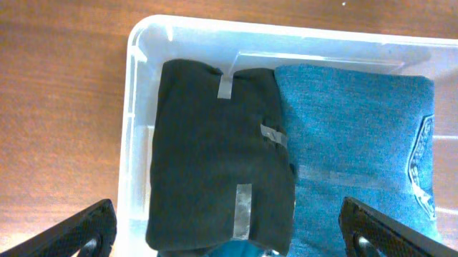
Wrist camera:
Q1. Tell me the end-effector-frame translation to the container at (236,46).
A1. Move 0.3 inches right, 1.8 inches up and 6.9 inches forward.

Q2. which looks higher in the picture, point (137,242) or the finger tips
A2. In the picture, the finger tips appear higher than point (137,242).

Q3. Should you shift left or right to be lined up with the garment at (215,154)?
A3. Left for the garment at (215,154).

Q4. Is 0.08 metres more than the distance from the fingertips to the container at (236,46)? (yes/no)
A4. No

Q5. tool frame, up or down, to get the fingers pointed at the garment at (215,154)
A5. For pointing at the garment at (215,154), the required vertical shift in the end effector's frame is down.

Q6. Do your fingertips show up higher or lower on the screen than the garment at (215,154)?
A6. In the 2D image, the fingertips appear lower than the garment at (215,154).

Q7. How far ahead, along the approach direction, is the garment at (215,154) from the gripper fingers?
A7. 3.6 inches or so.

